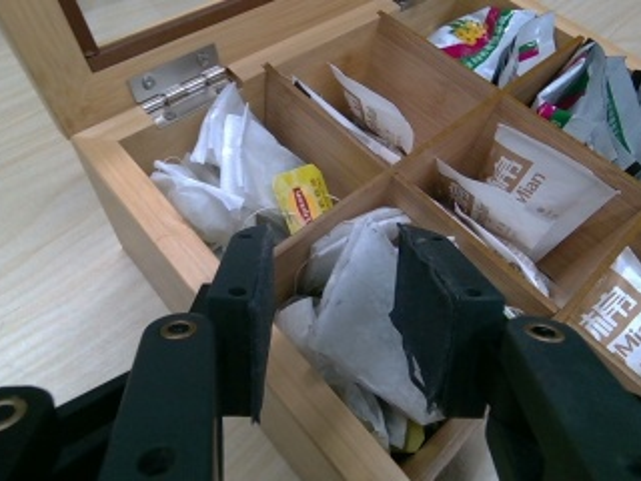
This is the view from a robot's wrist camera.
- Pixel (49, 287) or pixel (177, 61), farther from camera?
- Pixel (49, 287).
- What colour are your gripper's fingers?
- Your gripper's fingers are black.
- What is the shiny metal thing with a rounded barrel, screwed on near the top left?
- A hinge
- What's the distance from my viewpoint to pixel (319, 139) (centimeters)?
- 17.4 centimeters.
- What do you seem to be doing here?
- Picking up a packet from a divided box
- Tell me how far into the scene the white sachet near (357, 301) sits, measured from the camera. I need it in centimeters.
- 10.4 centimeters.
